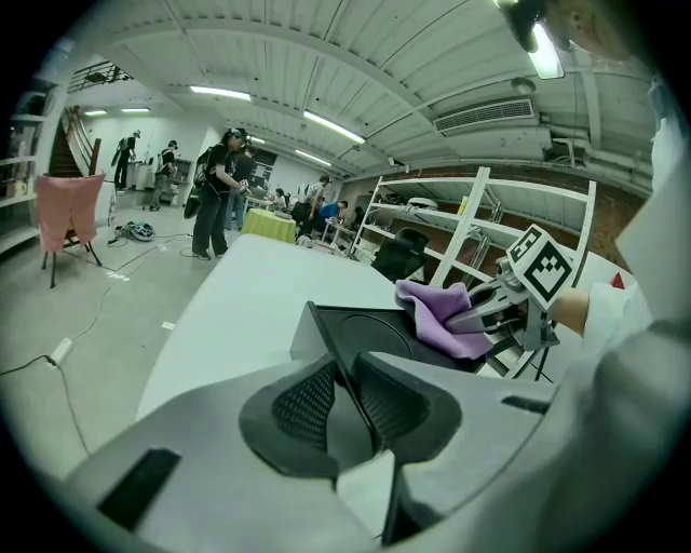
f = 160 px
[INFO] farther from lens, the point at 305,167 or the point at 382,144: The point at 305,167
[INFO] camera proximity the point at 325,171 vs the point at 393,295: The point at 393,295
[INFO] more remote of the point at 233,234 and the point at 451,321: The point at 233,234
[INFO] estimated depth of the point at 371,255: 2.77 meters
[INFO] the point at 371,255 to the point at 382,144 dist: 2.73 meters
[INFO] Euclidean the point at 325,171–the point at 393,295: 6.36 meters
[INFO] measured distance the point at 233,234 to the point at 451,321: 3.83 meters
